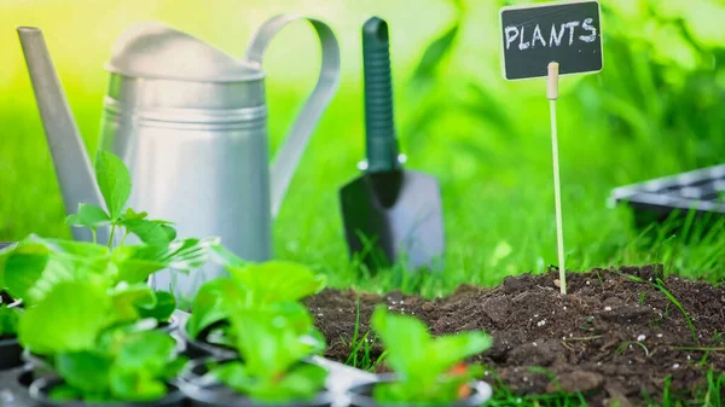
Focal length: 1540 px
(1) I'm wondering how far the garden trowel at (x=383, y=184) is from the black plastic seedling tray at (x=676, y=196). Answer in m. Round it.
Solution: 0.3 m
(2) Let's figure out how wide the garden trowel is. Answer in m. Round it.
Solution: 0.1 m
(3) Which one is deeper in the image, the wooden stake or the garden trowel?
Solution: the garden trowel
